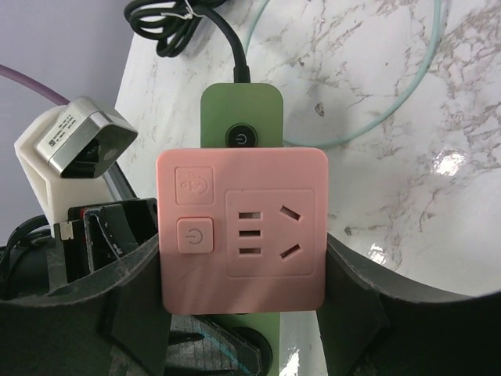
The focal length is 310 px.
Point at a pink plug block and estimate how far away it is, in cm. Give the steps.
Position in the image: (243, 211)
Opposite edges: (158, 232), (325, 229)
Span in the image = √((325 − 158)² + (232 − 229)²) = 167 px
Physical span ≈ 5.9 cm
Distance = focal length × physical span / span in the image = 310 × 5.9 / 167 = 11.0 cm
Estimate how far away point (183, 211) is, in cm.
10.6
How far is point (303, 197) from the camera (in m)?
0.108
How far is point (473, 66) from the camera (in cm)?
14.7
